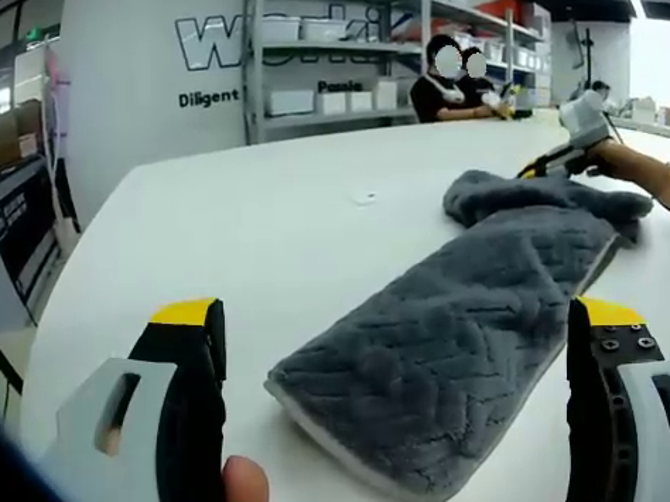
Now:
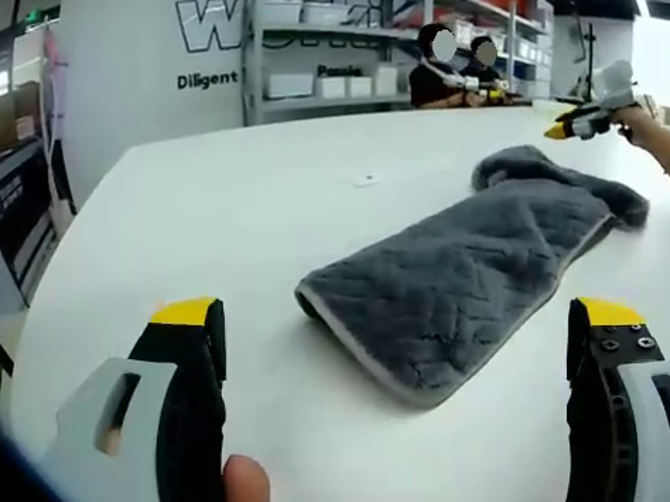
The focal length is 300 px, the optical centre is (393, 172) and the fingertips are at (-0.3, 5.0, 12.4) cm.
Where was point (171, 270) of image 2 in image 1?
[174, 291]
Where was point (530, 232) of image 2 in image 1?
[537, 275]
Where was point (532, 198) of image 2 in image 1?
[533, 231]
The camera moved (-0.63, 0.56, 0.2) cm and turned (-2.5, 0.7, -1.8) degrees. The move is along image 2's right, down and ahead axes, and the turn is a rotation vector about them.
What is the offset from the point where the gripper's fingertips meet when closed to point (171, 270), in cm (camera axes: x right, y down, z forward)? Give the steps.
Same point in image 1: (174, 291)
Lens distortion: too large to triangulate
Depth by eye ≈ 21.1 cm
Right of the camera ≈ -20.7 cm
Down from the camera ≈ 9.1 cm
Offset = (right, down, depth) - fingertips = (-20.7, 9.1, 21.1) - (-0.3, 5.0, 12.4) = (-20.4, 4.1, 8.7) cm
Would the fingertips close on that exact spot? no
